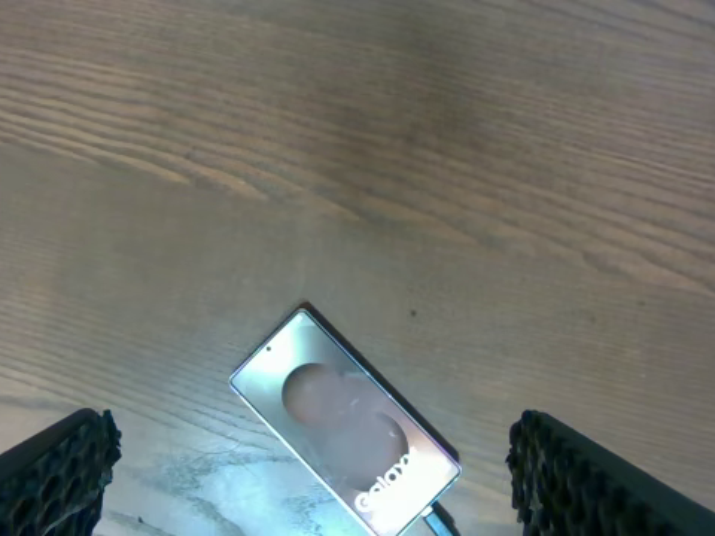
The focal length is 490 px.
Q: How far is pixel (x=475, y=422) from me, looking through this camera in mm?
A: 358
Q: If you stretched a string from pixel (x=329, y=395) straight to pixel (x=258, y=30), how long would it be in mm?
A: 288
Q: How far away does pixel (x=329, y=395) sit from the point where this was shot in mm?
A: 347
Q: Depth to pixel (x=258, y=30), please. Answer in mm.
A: 378
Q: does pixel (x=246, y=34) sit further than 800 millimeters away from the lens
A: Nope.
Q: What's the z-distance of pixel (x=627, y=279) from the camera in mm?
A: 376
